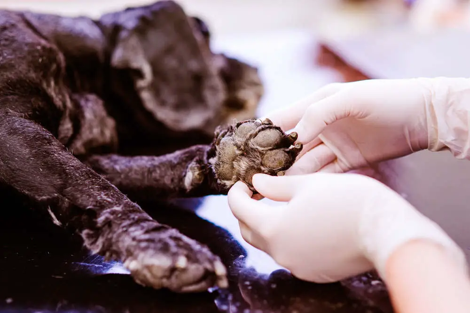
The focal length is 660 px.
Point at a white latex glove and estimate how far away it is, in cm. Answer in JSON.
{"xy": [332, 223], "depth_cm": 48.1}
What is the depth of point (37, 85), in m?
0.64
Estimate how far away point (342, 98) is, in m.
0.57
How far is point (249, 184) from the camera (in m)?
0.57
